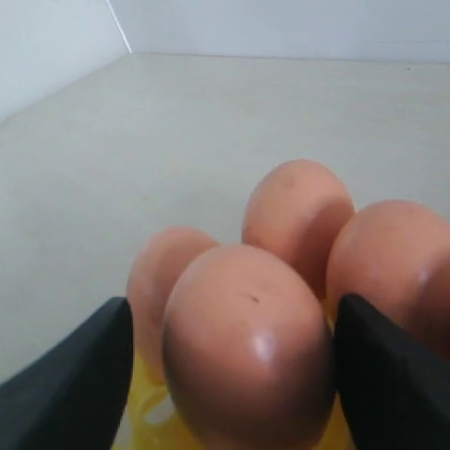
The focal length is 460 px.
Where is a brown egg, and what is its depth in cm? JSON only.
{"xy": [247, 337], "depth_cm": 9.9}
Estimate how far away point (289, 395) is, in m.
0.099
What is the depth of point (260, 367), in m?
0.098
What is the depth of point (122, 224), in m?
0.313
